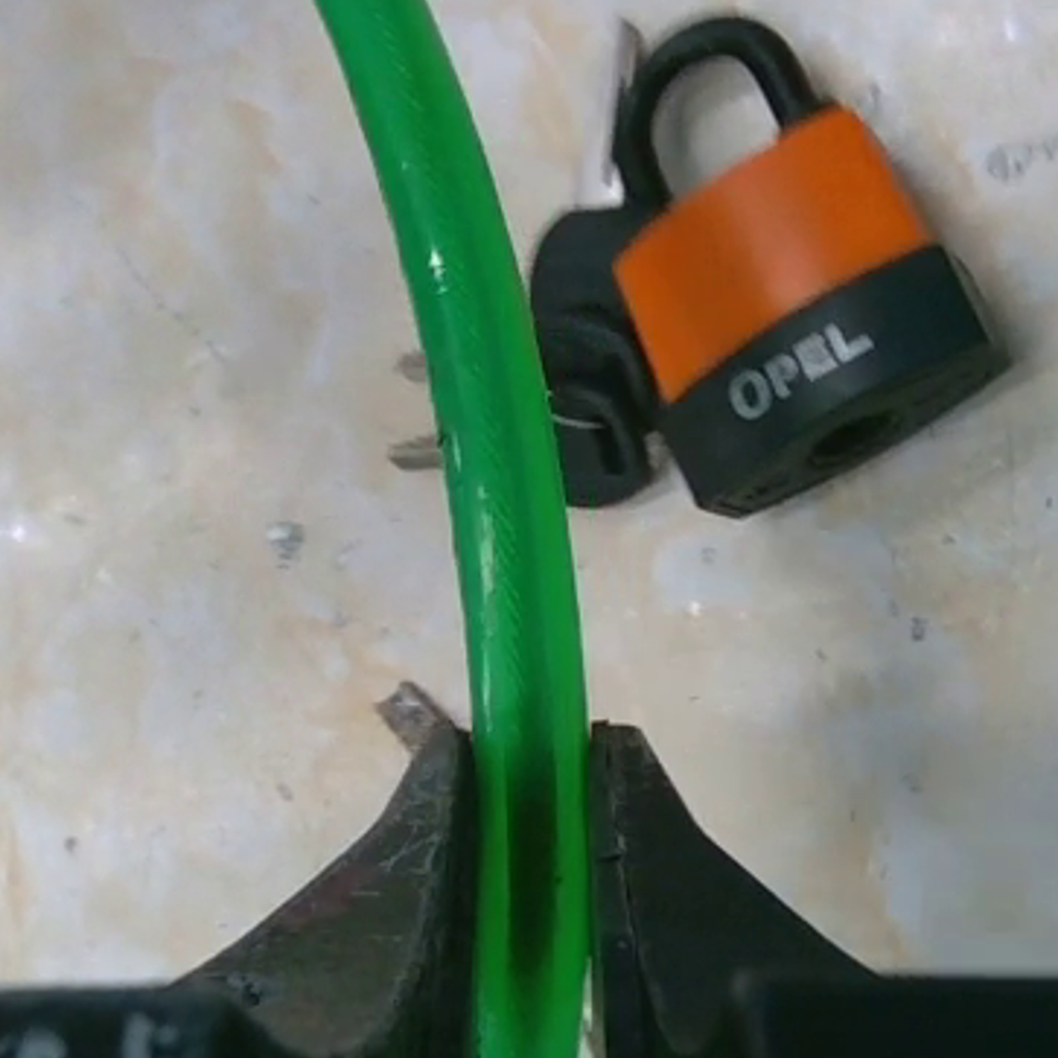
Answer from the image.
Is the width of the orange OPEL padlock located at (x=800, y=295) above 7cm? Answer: No
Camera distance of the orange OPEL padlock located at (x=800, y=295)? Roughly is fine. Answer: Roughly 17cm
